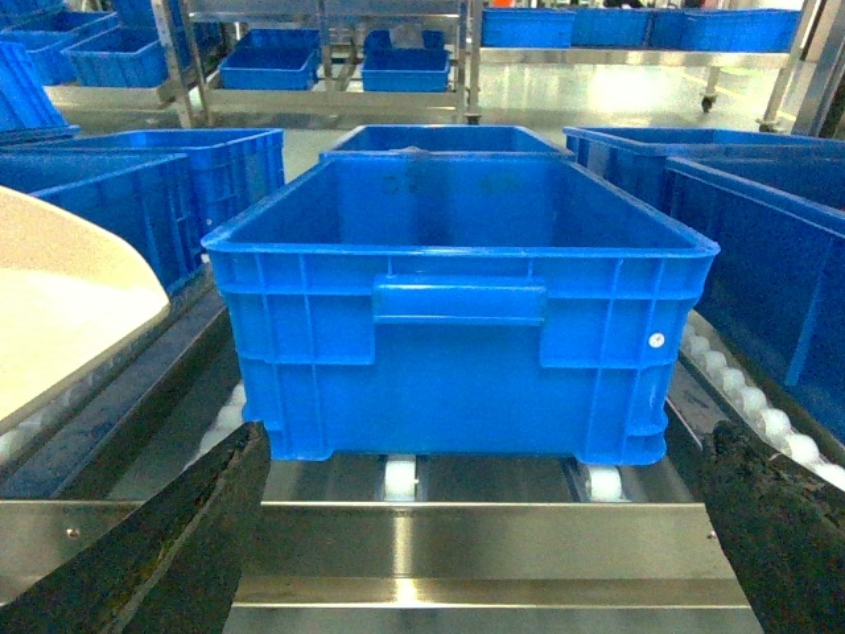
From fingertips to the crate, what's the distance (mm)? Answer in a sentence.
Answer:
The fingertips are 218 millimetres from the crate.
